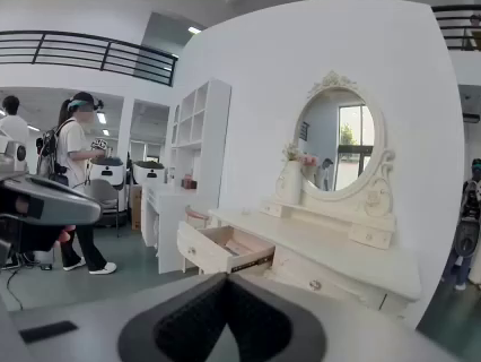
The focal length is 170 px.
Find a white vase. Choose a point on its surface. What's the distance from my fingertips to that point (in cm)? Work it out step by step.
Where the fingertips would meet: pixel (223, 272), depth ≈ 10.7 cm
White vase: pixel (290, 180), depth ≈ 93.5 cm
Forward = object depth - fingertip depth = 93.5 - 10.7 = 82.8 cm
Right of the fingertips ≈ 32.9 cm
Down from the fingertips ≈ -12.1 cm
Distance = sqrt(forward^2 + right^2 + down^2) = sqrt(82.8^2 + 32.9^2 + (-12.1)^2) = 89.9 cm
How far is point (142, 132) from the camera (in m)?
3.741
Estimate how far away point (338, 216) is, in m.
0.710
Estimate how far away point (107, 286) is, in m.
1.118
